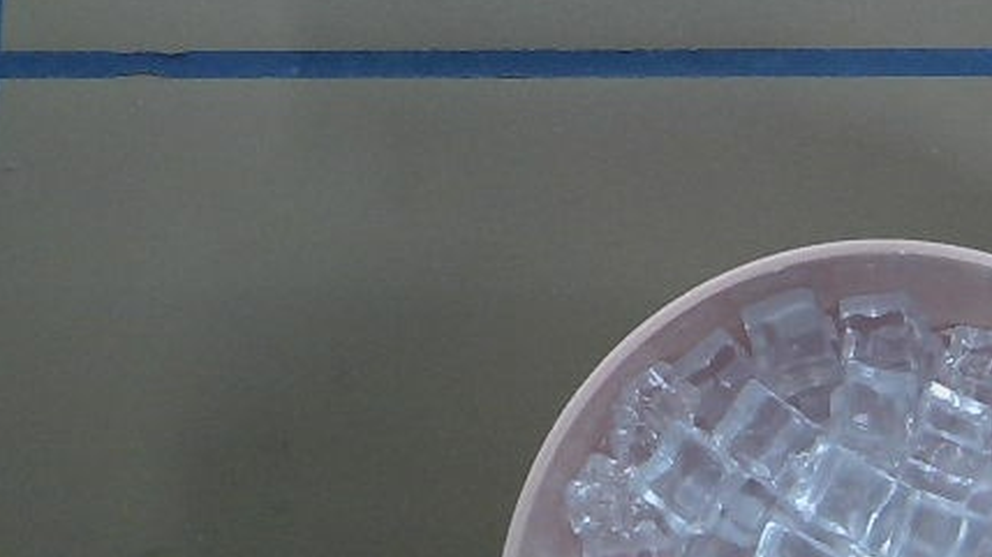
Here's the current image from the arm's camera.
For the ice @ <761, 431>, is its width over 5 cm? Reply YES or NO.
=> NO.
